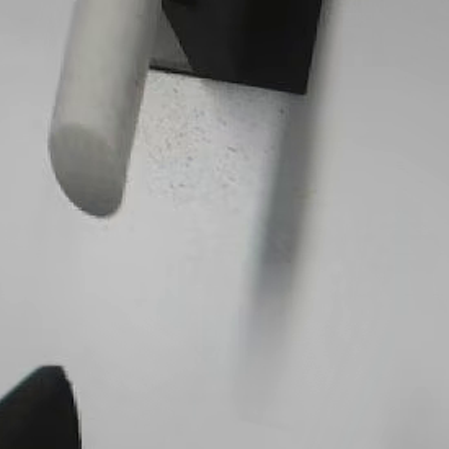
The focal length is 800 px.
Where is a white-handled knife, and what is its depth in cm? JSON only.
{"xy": [113, 61], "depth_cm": 19.7}
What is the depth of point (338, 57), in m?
0.345
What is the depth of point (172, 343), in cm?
33.5
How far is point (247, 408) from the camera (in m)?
0.330
